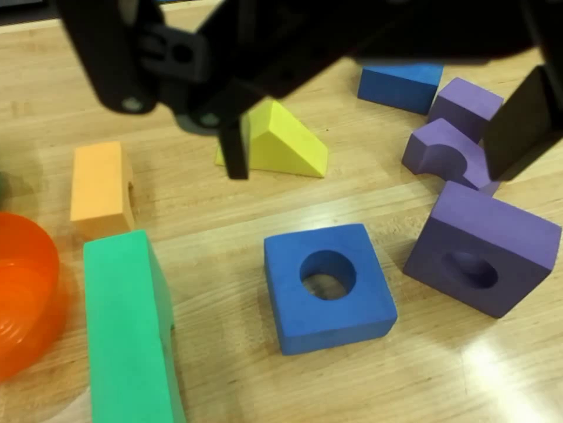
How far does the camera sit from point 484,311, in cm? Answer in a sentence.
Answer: The camera is separated from point 484,311 by 29 cm.
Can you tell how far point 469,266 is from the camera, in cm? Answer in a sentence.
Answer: Looking through the camera, point 469,266 is about 29 cm away.
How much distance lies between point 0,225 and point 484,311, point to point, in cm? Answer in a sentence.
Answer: The distance of point 0,225 from point 484,311 is about 34 cm.
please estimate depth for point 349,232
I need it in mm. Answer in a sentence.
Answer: In this image, the depth of point 349,232 is roughly 286 mm.
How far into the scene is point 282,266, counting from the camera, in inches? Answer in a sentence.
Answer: The range from the camera to point 282,266 is 11 in.
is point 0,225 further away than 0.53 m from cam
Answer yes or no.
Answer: no
